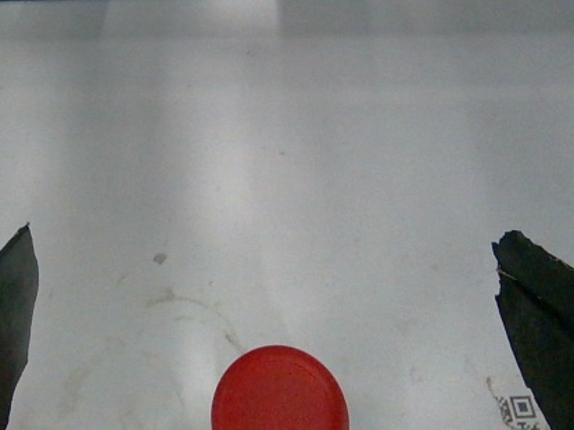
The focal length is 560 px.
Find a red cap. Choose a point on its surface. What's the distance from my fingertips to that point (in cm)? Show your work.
Where the fingertips would meet: at (261, 266), depth: about 10.0 cm
Red cap: at (280, 402), depth: about 15.3 cm
Ahead = object depth - fingertip depth = 15.3 - 10.0 = 5.3 cm
Right of the fingertips: about 1.0 cm
Down from the fingertips: about 5.0 cm
Straight-line distance = sqrt(ahead^2 + right^2 + down^2) = sqrt(5.3^2 + 1.0^2 + 5.0^2) = 7.4 cm
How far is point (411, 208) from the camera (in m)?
0.26
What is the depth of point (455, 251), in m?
0.25
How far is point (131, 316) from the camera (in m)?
0.24
